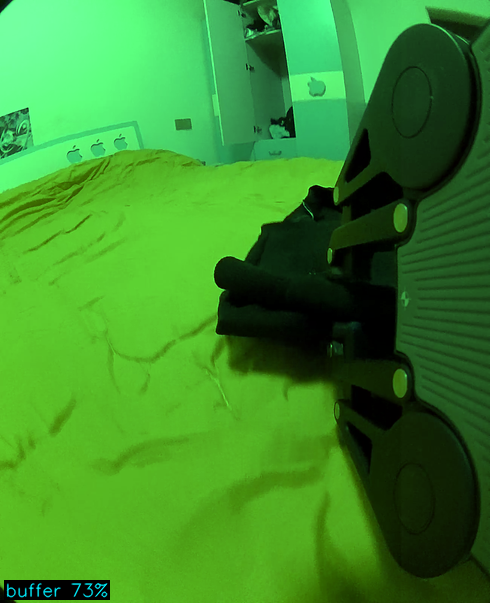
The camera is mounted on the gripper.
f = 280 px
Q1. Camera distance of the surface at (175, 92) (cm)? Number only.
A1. 170.6

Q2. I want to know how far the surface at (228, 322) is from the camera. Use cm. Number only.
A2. 14.0

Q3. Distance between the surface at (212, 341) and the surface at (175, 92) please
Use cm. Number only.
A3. 232.0

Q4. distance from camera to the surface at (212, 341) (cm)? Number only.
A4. 16.6

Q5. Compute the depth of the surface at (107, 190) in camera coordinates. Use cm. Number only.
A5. 115.0

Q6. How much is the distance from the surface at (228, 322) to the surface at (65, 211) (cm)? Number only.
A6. 117.6

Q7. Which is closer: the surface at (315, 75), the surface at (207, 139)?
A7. surface at (315, 75)

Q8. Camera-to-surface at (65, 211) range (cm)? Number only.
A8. 94.9

